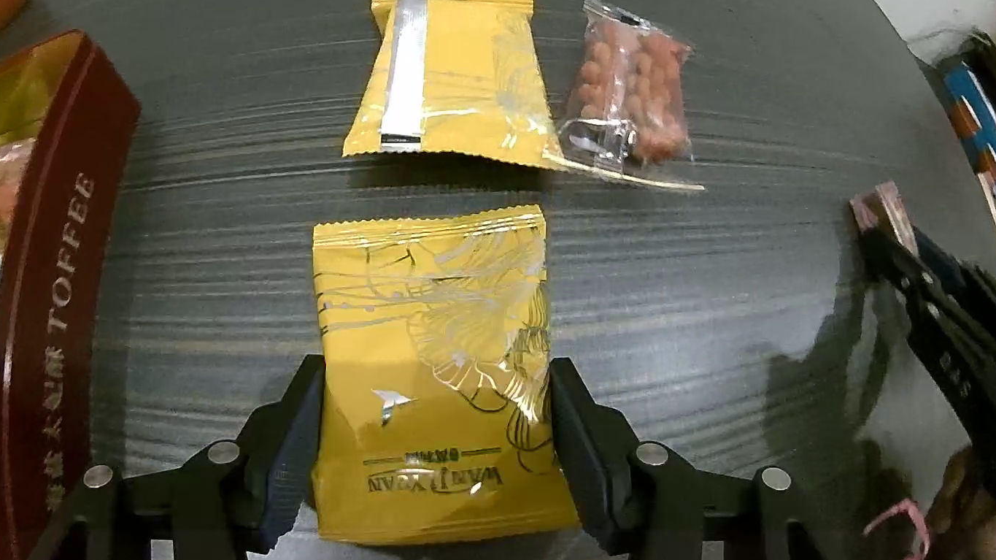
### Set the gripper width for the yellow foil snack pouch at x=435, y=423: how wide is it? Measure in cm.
5 cm

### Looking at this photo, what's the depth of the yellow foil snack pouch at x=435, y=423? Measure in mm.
98 mm

